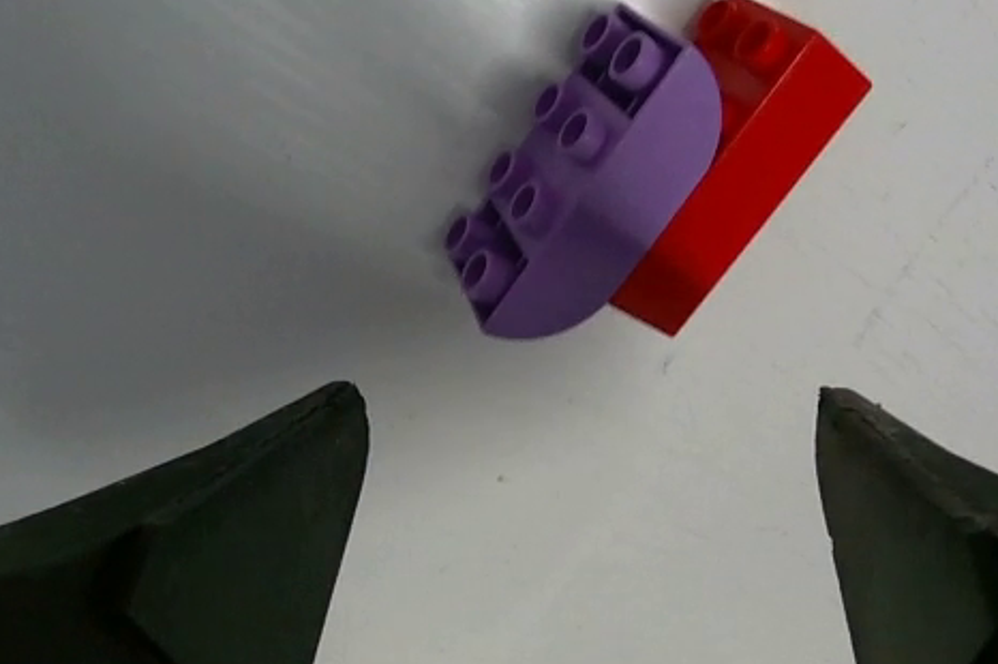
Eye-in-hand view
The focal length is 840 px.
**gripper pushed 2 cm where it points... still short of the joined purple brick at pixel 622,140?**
yes

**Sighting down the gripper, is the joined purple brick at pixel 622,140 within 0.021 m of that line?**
no

